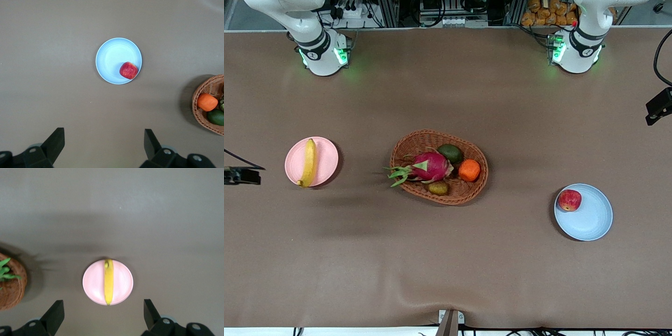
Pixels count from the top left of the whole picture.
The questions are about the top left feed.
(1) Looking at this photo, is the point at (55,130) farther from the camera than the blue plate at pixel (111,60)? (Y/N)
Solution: N.
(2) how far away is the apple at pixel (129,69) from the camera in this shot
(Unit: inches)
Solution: 22.1 in.
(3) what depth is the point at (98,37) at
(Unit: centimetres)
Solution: 59.7 cm.
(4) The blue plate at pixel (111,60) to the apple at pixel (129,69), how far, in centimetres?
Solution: 9.6 cm.
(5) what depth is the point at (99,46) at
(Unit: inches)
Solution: 23.7 in.
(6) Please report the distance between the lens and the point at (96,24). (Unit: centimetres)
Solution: 59.0 cm.
